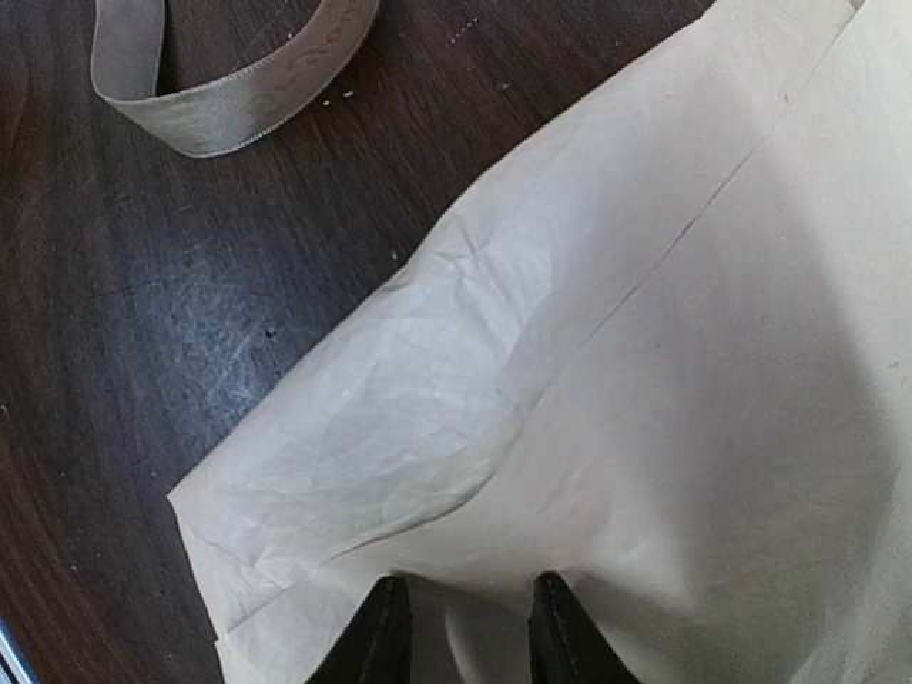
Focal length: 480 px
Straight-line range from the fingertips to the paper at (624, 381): 5.5 cm.
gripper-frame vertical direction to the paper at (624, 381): Up.
